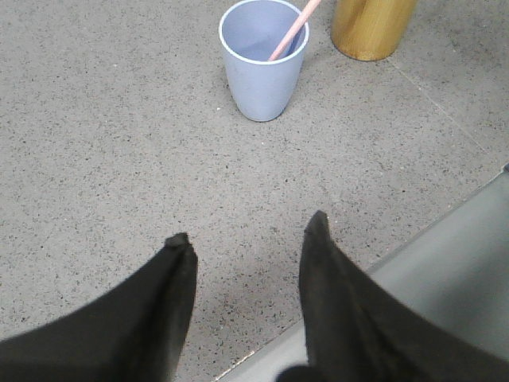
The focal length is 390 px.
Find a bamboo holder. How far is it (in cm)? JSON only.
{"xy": [368, 27], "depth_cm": 42.1}
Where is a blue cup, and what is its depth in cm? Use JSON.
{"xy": [253, 25], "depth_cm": 37.8}
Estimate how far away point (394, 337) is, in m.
0.070
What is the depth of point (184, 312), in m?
0.107
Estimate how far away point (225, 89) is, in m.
0.443
